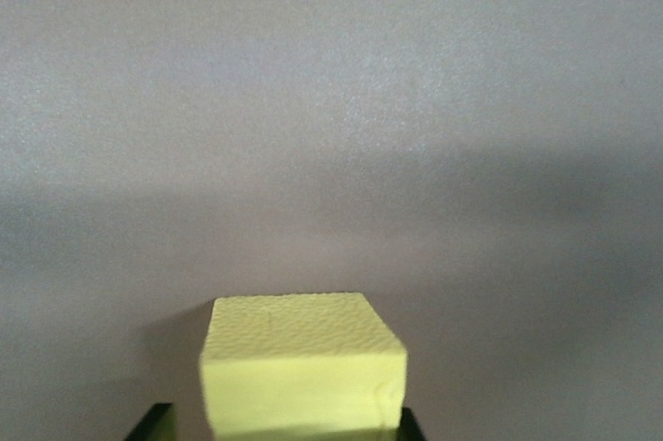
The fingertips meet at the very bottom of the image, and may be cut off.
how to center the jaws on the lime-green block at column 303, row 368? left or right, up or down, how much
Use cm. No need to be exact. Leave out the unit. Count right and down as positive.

[1, -4]

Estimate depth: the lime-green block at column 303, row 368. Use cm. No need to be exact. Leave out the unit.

12

